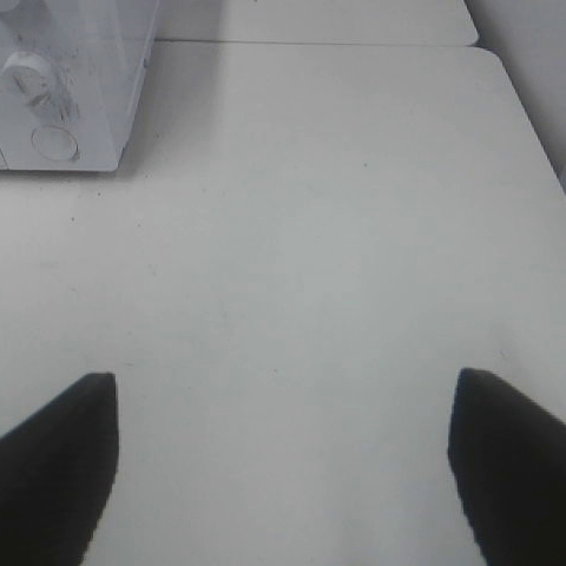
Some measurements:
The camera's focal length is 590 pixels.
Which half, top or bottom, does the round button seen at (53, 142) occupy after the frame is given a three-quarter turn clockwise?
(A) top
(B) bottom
(B) bottom
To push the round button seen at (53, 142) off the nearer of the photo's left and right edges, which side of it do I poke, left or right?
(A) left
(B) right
(B) right
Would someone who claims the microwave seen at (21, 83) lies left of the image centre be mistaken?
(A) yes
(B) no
(B) no
